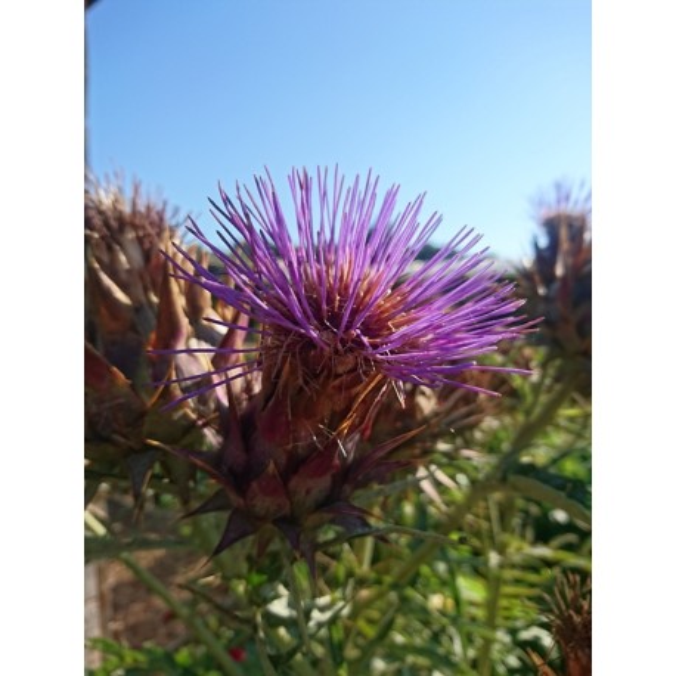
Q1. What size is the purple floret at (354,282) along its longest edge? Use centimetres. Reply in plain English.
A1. close to 7.6 cm

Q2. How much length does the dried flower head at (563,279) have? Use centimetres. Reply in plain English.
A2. I make the dried flower head at (563,279) about 6.4 cm.

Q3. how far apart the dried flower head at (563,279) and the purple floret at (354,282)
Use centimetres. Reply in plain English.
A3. About 12.8 cm.

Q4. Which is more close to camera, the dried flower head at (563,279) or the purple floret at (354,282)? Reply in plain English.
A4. The purple floret is closest.

